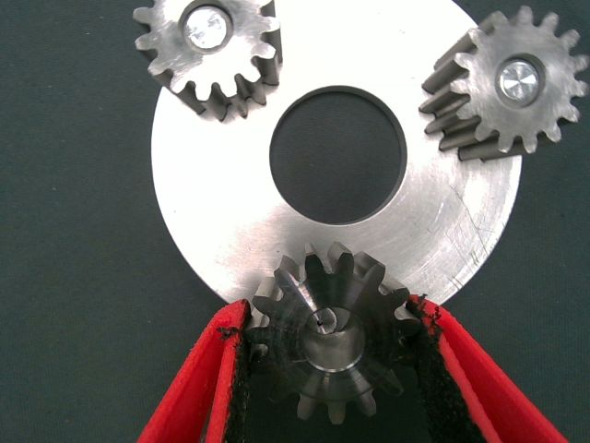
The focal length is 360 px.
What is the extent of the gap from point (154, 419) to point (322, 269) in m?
0.04

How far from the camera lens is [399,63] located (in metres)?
0.13

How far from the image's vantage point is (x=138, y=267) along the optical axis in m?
0.14

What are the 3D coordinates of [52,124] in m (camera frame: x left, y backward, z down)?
(0.098, -0.138, -0.036)

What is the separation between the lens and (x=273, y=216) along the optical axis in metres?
0.14

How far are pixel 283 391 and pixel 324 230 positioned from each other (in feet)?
0.21

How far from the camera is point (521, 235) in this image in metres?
0.14

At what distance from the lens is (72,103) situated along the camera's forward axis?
0.14 meters

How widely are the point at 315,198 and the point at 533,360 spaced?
0.12m

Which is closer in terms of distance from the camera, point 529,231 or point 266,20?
point 266,20

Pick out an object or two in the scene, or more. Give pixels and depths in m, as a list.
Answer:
- smaller gear (332, 336): 0.089 m
- round silver plate (230, 221): 0.134 m

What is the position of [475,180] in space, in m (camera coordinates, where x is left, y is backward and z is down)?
(-0.068, -0.136, -0.014)

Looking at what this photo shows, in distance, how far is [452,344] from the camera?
0.08 metres

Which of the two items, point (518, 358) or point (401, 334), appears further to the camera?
point (518, 358)

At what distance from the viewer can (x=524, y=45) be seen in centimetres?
10.6

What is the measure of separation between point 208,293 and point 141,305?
0.03 metres

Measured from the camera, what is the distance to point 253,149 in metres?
0.13

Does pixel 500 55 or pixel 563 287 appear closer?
pixel 500 55
